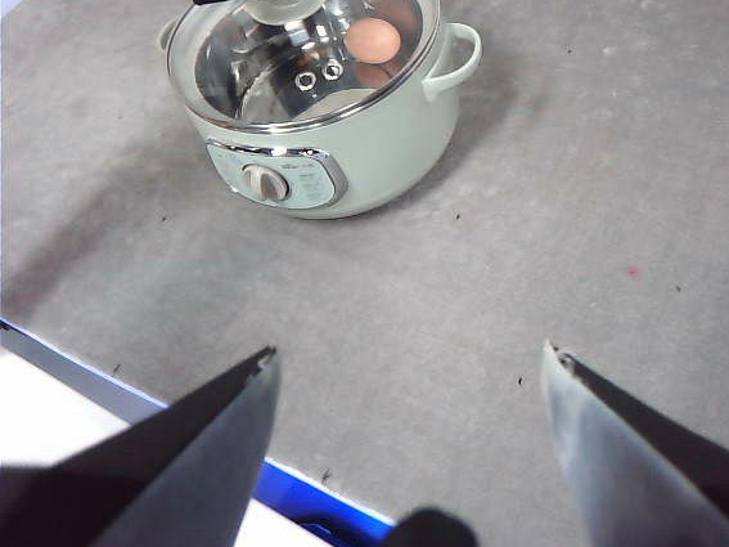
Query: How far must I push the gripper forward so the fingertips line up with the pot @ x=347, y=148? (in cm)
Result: Approx. 33.8 cm.
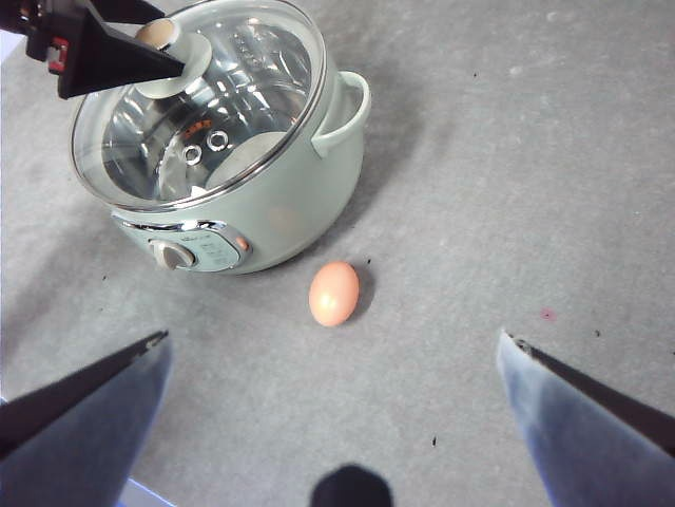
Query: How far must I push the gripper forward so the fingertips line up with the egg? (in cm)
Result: Approx. 24.3 cm.
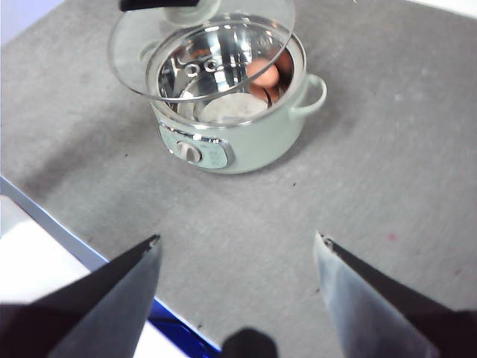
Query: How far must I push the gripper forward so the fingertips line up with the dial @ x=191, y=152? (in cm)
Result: Approx. 33.5 cm.
